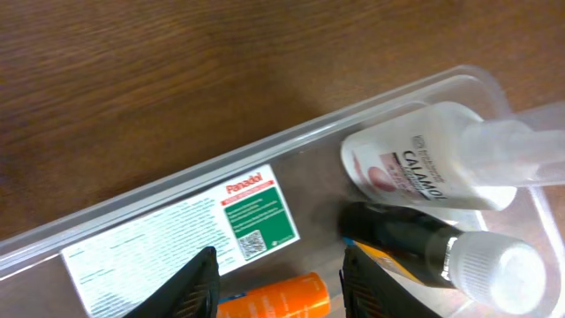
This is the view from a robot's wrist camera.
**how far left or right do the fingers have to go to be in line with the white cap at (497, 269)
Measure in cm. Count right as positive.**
+8.5

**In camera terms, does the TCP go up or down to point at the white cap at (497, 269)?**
down

